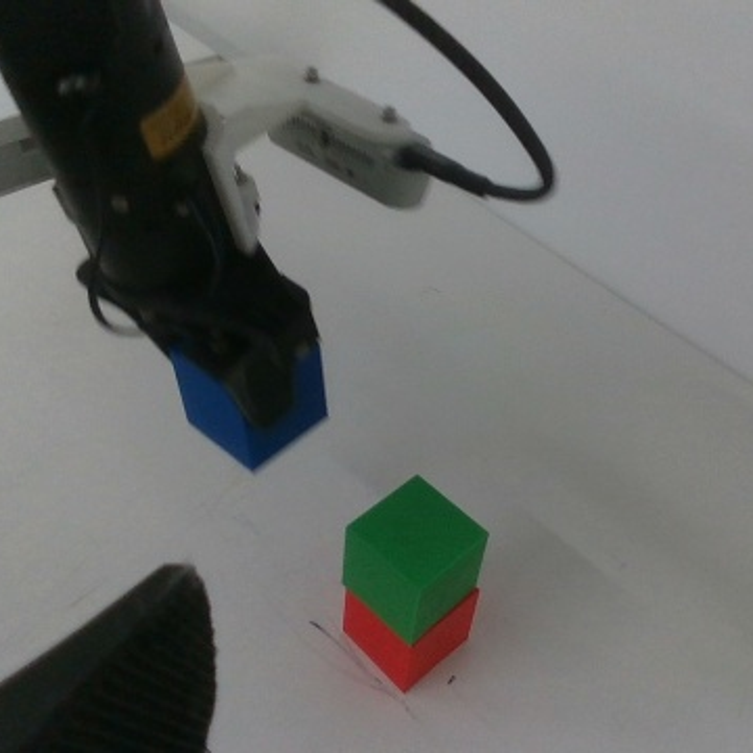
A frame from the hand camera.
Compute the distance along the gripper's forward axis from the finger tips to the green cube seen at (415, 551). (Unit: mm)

approximately 285 mm

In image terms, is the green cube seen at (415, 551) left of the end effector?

yes

